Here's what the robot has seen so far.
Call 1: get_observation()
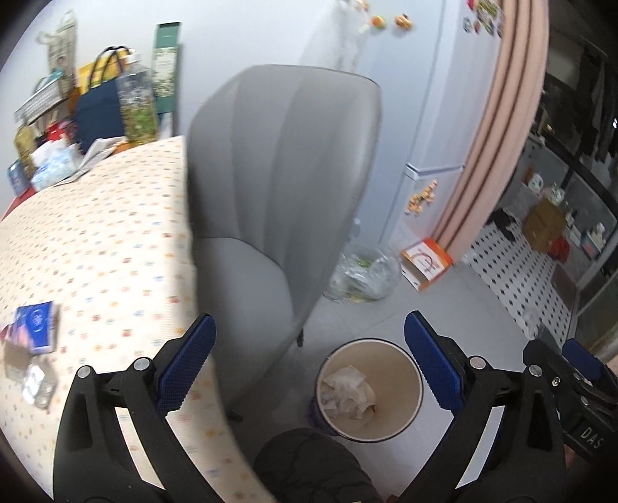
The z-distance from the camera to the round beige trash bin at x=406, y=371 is 0.480 metres.
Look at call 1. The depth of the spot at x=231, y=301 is 0.512 metres.
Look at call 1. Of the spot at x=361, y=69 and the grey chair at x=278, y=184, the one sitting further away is the spot at x=361, y=69.
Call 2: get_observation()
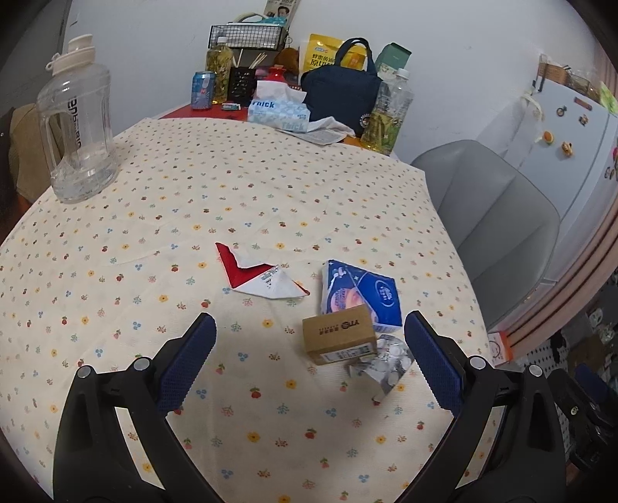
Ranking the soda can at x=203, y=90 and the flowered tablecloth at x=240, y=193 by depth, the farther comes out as the soda can.
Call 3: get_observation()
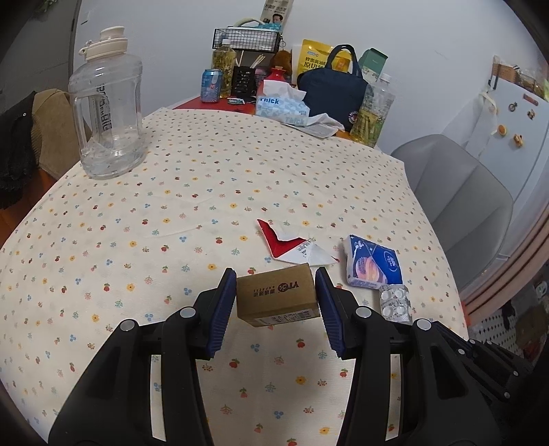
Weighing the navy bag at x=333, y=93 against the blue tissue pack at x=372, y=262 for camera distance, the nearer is the blue tissue pack.
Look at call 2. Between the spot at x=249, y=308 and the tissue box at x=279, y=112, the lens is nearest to the spot at x=249, y=308.
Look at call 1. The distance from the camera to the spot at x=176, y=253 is 0.227 metres.
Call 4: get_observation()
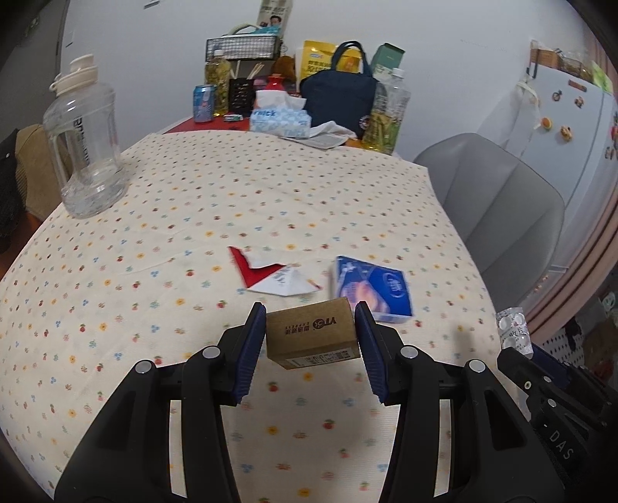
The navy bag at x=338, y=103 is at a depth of 0.545 metres.
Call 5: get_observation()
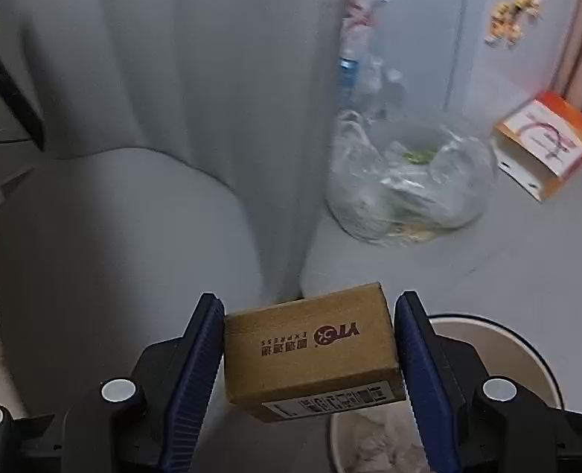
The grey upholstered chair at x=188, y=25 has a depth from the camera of 0.425 metres.
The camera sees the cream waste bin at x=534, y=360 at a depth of 0.424 metres.
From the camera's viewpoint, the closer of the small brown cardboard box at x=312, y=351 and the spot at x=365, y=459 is the small brown cardboard box at x=312, y=351.
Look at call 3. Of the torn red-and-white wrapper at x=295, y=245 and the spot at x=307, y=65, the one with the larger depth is the spot at x=307, y=65.
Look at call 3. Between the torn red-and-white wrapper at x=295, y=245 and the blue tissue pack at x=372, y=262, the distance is 0.084 metres.
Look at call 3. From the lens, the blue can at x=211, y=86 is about 0.541 metres away.
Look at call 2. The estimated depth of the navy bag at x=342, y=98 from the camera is 0.528 metres.
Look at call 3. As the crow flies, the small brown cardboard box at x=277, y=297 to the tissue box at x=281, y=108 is 0.497 metres.
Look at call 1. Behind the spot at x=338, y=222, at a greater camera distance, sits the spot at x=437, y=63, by 0.144 metres.
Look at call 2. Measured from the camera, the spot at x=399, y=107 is 0.461 metres away.
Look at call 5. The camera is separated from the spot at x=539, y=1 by 0.760 metres.
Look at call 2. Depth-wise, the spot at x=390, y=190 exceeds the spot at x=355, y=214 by 0.085 metres.
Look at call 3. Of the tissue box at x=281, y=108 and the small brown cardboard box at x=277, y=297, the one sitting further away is the tissue box.
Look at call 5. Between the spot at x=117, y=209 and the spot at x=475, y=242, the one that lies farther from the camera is the spot at x=475, y=242.
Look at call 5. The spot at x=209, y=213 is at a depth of 0.532 metres.
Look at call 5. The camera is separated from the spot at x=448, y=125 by 0.813 metres.
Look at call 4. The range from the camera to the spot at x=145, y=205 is 0.259 metres.
